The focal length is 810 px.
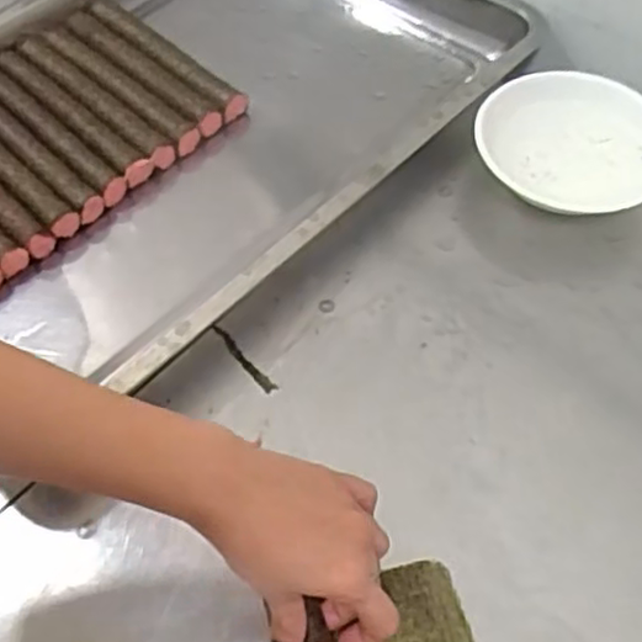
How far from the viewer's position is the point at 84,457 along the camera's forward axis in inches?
14.09

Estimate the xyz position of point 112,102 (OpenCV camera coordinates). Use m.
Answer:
(-0.178, -0.186, 0.663)

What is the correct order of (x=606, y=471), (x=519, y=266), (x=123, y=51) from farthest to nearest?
(x=123, y=51), (x=519, y=266), (x=606, y=471)

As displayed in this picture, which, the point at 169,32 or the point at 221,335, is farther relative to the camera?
the point at 169,32

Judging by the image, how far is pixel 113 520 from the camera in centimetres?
49.5

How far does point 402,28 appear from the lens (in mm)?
754

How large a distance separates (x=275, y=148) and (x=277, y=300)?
174mm

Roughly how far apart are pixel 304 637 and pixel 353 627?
0.029 m

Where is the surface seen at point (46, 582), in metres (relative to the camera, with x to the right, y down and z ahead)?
(-0.163, 0.153, 0.477)

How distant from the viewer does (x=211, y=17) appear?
75.0cm

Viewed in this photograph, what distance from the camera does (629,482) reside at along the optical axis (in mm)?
519

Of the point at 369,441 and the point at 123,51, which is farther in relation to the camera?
the point at 123,51

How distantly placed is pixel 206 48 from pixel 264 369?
1.143ft

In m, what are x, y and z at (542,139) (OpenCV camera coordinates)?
(0.172, -0.143, 0.636)

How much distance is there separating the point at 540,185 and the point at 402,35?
0.228m

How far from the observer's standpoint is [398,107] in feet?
2.283

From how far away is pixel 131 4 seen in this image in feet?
2.489

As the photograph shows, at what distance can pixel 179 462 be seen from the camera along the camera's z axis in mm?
373

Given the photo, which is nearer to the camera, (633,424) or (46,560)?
(46,560)

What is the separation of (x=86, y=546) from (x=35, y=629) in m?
0.052

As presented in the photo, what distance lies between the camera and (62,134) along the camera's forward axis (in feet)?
2.107

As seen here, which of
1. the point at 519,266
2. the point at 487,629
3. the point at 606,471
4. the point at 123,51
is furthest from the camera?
the point at 123,51

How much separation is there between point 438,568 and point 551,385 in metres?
0.148
